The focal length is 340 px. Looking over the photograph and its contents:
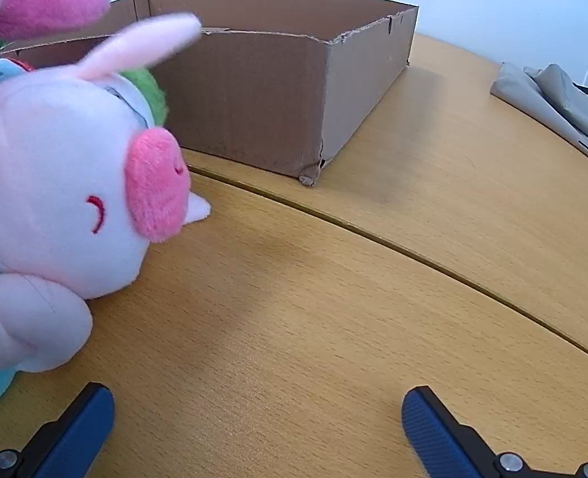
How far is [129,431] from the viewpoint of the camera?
9.3cm

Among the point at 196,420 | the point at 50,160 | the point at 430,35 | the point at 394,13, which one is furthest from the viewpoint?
the point at 430,35

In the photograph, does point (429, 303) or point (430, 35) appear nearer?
point (429, 303)

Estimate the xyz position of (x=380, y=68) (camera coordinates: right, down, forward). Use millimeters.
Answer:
(73, -140, 251)

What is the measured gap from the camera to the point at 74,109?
0.257 feet

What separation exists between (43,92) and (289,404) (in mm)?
128

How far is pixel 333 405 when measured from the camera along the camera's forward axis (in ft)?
0.355

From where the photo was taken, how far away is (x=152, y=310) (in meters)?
0.128

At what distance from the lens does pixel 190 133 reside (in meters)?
0.199

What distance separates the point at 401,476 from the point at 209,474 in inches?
2.53

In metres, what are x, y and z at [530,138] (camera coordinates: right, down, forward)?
(0.273, -0.123, 0.313)

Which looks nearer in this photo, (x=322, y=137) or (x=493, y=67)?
(x=322, y=137)

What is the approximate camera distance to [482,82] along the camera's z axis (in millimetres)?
452

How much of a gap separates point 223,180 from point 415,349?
135mm

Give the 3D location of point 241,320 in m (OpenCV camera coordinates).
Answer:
(-0.020, 0.031, 0.129)

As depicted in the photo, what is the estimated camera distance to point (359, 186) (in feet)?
0.644

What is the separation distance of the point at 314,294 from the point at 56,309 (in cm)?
9.8

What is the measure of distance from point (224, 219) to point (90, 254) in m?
0.081

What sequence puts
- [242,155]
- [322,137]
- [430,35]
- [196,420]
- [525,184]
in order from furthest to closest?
[430,35]
[525,184]
[242,155]
[322,137]
[196,420]

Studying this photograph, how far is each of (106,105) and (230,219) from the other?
90 mm

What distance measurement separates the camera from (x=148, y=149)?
0.099m

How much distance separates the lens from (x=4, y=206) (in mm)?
68
